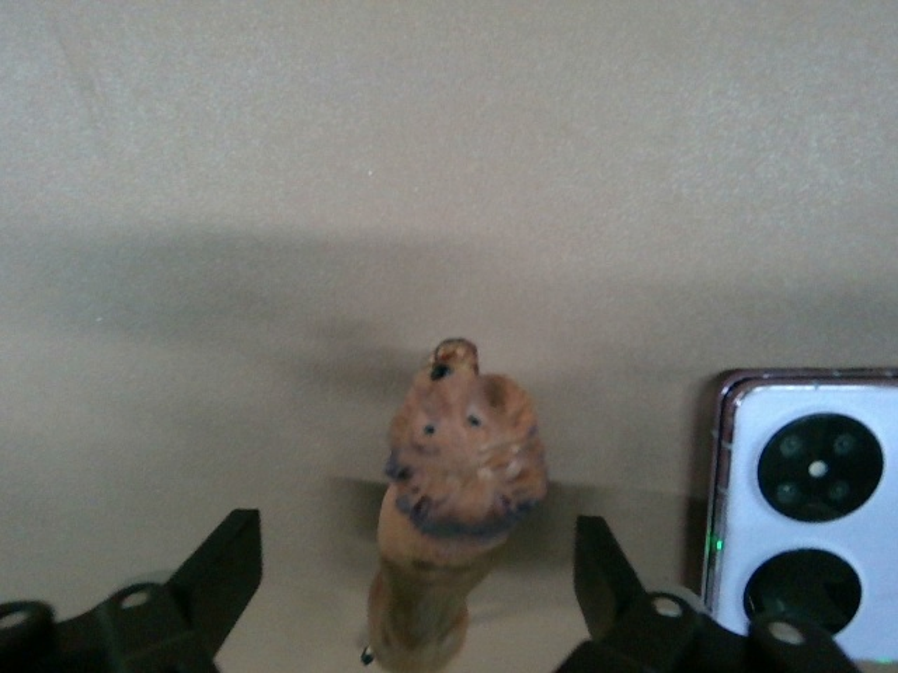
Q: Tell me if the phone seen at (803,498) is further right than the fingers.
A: Yes.
